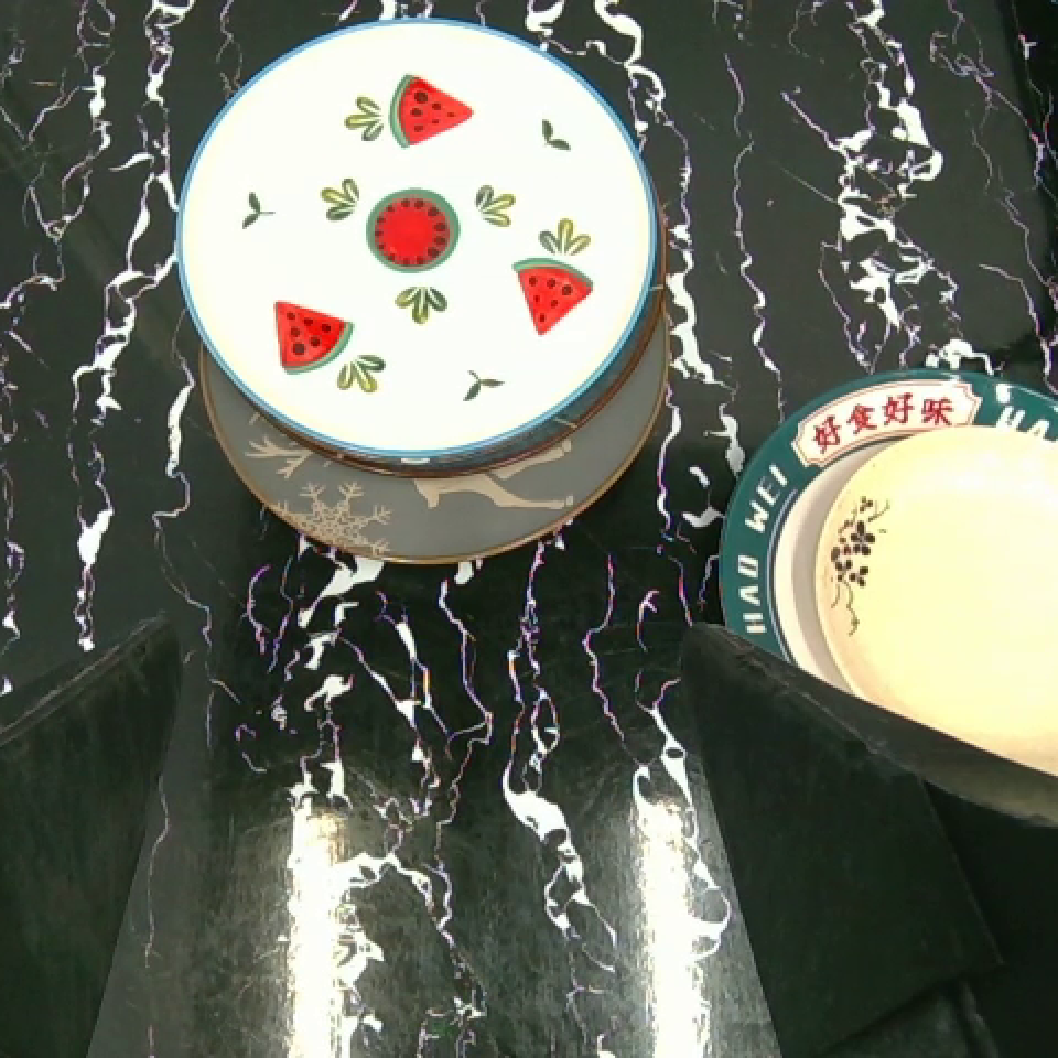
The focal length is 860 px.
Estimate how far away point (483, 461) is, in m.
0.366
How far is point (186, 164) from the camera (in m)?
0.465
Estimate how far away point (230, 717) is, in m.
0.379
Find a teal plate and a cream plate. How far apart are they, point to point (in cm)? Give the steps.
Teal plate: pixel (794, 474), depth: about 38.1 cm
Cream plate: pixel (417, 241), depth: about 38.0 cm
Offset across the image: about 19.7 cm
Depth offset = 38.1 - 38.0 = 0.1 cm
Total distance = sqrt(offset across the image^2 + depth offset^2) = sqrt(19.7^2 + 0.1^2) = 19.7 cm
